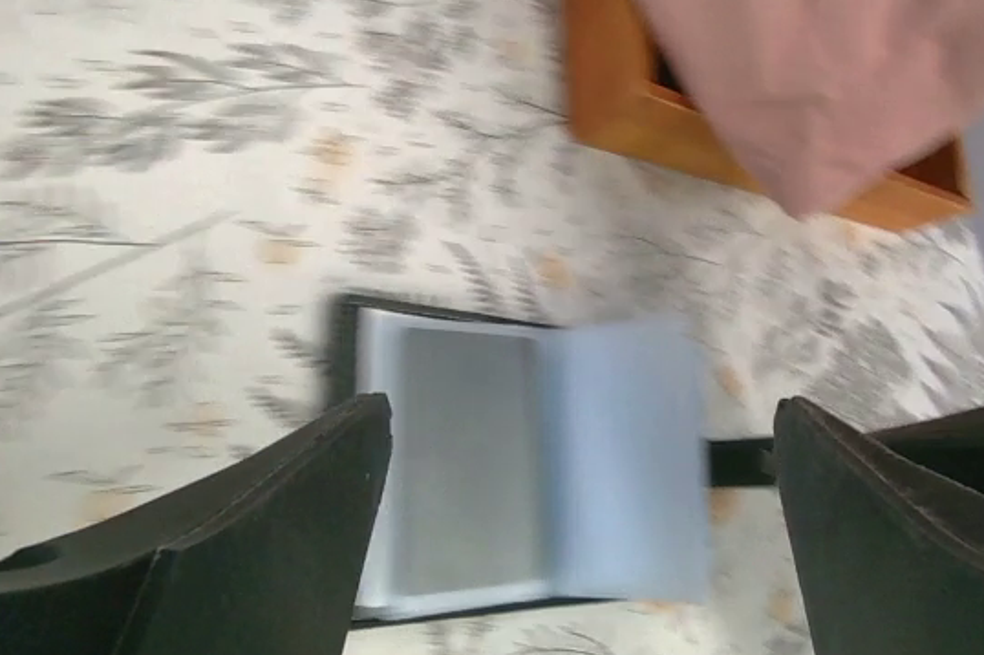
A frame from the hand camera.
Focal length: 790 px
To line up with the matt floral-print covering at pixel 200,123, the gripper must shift left.
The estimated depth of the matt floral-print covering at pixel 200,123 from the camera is 24.5 cm.
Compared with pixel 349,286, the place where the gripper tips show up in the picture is lower.
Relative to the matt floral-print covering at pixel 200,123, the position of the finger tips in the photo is lower.
